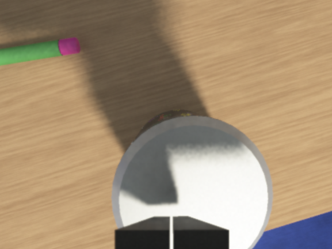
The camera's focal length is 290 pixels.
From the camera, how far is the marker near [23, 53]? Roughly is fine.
Roughly 22 cm
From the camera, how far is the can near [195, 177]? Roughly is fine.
Roughly 13 cm
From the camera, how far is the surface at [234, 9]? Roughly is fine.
Roughly 23 cm
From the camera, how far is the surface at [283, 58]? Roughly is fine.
Roughly 24 cm
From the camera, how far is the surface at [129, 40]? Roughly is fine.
Roughly 23 cm
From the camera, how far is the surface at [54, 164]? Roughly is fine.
Roughly 24 cm
